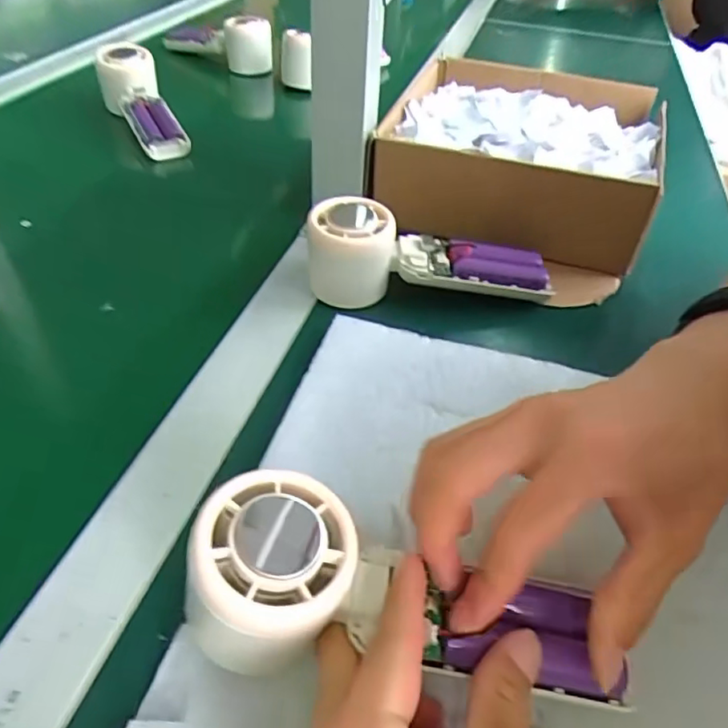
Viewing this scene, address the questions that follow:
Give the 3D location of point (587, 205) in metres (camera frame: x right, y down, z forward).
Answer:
(0.153, -0.109, 0.399)

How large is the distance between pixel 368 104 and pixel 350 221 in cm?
15.2

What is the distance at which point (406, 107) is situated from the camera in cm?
46.5

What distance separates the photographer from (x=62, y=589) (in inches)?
9.55

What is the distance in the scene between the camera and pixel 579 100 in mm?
534

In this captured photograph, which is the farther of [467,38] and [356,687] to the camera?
[467,38]

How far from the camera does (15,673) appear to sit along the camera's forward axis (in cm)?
22.1

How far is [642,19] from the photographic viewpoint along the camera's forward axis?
3.297ft

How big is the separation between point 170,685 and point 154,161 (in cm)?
46.3

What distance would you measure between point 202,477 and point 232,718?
0.119 meters

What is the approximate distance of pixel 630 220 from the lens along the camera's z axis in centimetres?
39.5

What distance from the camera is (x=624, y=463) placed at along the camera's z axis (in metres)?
0.191

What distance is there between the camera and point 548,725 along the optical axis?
216 mm

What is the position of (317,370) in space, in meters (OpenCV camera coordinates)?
(-0.027, 0.003, 0.332)

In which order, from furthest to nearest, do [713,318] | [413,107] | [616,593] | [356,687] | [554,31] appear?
[554,31], [413,107], [713,318], [616,593], [356,687]

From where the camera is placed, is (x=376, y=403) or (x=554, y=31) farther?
(x=554, y=31)

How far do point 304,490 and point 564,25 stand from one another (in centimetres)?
103.1

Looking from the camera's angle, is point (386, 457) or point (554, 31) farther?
point (554, 31)

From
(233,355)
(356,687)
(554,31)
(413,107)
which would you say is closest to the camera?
(356,687)

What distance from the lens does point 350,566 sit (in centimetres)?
19.6

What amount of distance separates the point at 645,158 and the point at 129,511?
16.49 inches

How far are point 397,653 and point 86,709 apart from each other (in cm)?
12.6

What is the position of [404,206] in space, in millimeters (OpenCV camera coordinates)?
(31, -122, 449)
